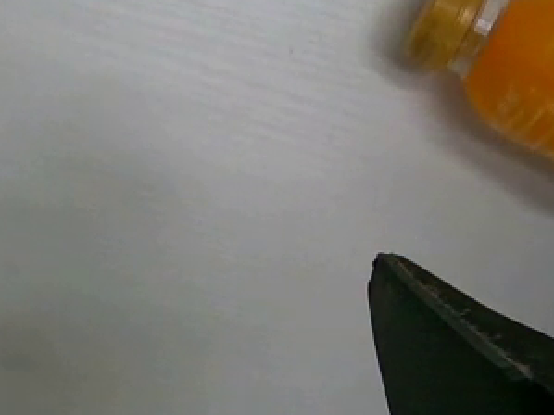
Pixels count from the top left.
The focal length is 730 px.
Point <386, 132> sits 12.9 inches from the camera.
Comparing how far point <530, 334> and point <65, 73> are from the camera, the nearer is point <530, 334>.
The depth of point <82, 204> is 11.8 inches.
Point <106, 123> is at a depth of 11.7 inches.
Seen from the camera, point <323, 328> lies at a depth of 13.1 inches.
